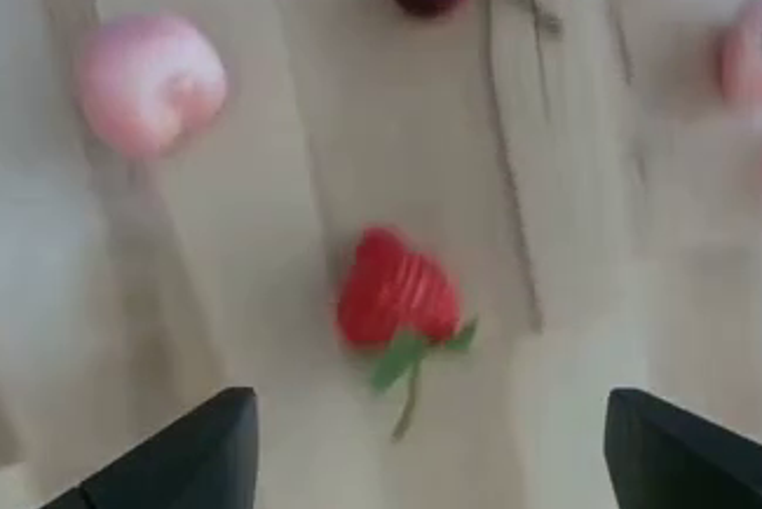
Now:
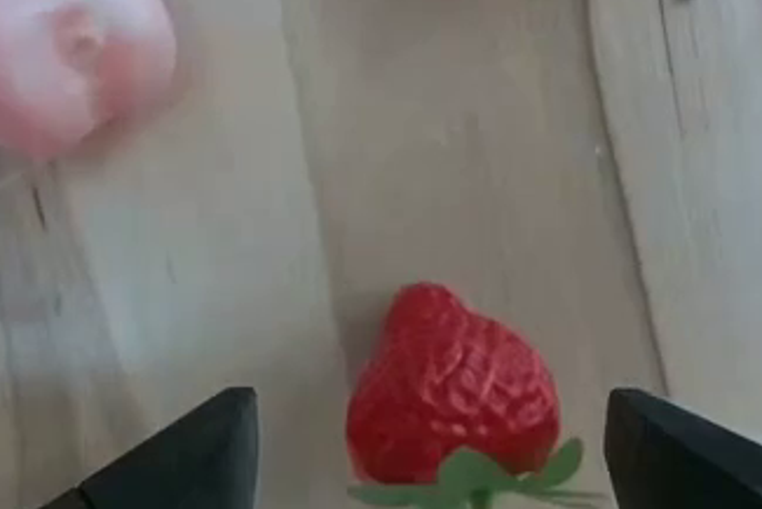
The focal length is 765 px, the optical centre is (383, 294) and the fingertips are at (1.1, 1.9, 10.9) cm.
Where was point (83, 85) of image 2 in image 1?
[175, 116]
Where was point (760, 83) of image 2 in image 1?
[601, 94]
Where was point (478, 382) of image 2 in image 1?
[413, 294]
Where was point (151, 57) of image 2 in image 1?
[214, 96]
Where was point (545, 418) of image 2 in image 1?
[452, 307]
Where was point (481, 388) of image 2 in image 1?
[415, 297]
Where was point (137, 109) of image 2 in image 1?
[203, 123]
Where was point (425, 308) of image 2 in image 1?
[381, 249]
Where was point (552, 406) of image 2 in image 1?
[457, 300]
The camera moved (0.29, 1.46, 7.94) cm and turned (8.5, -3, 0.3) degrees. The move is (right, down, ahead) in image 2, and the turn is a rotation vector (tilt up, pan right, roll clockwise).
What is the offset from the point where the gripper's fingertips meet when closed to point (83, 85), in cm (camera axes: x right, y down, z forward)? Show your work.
In image 1: (175, 116)
Lens distortion: small
Corrected for the turn = (175, 116) rotated by (-8.5, 3, -0.3) degrees = (221, 235)
Parallax in y = 235 − 85 = 150 px
Pixels from centre = 235 − 294 = -59 px
Depth = (focal length × move down − pixels from centre × move ahead) ÷ parallax = (765 × 1.46 − (-59) × 7.94) ÷ 150 = (1116.9 − (-468.46)) ÷ 150 = 1585.36 ÷ 150 = 10.6 cm
Right of the camera = (x − centre x) × depth ÷ focal length = (83 − 383) × 10.6 ÷ 765 = -4.2 cm
Down from the camera = (y − centre y) × depth ÷ focal length = (85 − 294) × 10.6 ÷ 765 = -2.9 cm
Offset = (right, down, depth) − fingertips = (-4.2, -2.9, 10.6) − (1.1, 1.9, 10.9) = (-5.3, -4.8, -0.3) cm
Would closing now pinch that exact spot? no
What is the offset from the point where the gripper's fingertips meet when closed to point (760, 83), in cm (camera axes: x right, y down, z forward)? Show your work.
In image 1: (601, 94)
Lens distortion: small
Corrected for the turn = (601, 94) rotated by (-8.5, 3, -0.3) degrees = (638, 208)
Parallax in y = 208 − 83 = 125 px
Pixels from centre = 208 − 294 = -86 px
Depth = (focal length × move down − pixels from centre × move ahead) ÷ parallax = (765 × 1.46 − (-86) × 7.94) ÷ 125 = (1116.9 − (-682.84)) ÷ 125 = 1799.74 ÷ 125 = 14.4 cm
Right of the camera = (x − centre x) × depth ÷ focal length = (760 − 383) × 14.4 ÷ 765 = 7.1 cm
Down from the camera = (y − centre y) × depth ÷ focal length = (83 − 294) × 14.4 ÷ 765 = -4.0 cm
Offset = (right, down, depth) − fingertips = (7.1, -4.0, 14.4) − (1.1, 1.9, 10.9) = (6.0, -5.9, 3.5) cm
Would closing now pinch that exact spot? no
